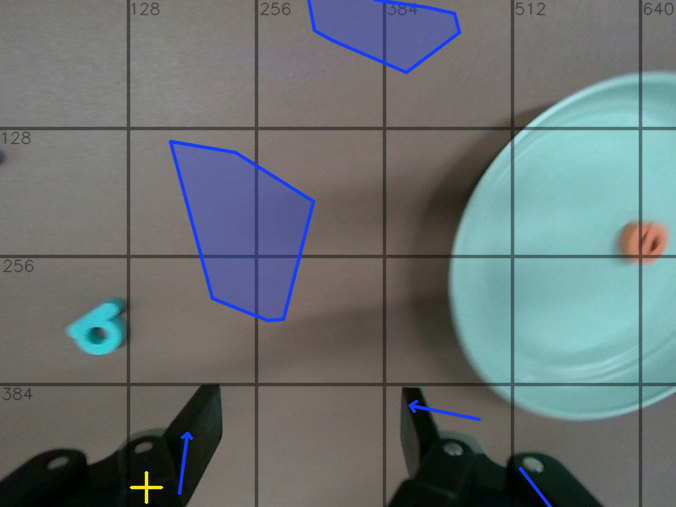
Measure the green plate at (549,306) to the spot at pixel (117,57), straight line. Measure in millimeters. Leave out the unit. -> 279
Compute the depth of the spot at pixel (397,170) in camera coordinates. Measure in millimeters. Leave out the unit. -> 228
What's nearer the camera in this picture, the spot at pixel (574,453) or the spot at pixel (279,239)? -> spot at pixel (279,239)
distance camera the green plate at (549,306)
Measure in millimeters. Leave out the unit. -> 252
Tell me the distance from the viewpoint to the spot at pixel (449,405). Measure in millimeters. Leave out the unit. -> 271
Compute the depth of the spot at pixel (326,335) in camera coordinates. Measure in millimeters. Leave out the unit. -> 250
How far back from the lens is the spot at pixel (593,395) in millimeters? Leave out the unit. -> 258
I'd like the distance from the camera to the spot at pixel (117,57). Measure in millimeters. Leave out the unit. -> 202
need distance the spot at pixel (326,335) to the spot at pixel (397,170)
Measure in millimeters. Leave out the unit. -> 107
